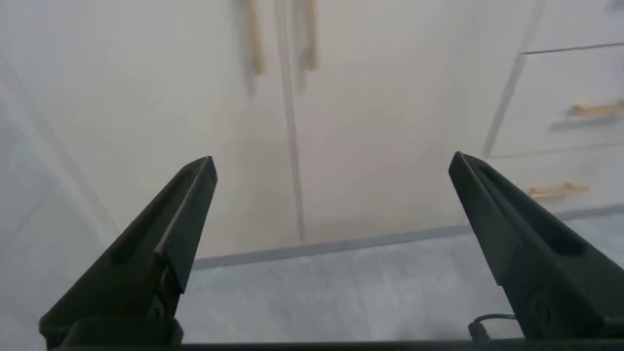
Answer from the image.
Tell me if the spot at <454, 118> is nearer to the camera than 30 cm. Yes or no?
No
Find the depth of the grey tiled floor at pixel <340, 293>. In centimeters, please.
80.7
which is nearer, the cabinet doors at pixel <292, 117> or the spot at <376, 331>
cabinet doors at pixel <292, 117>
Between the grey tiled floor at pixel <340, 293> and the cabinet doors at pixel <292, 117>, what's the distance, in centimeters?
48.2
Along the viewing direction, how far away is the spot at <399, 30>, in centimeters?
48.7
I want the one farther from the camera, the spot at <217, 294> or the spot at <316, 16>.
spot at <217, 294>
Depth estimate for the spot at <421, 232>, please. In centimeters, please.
89.2
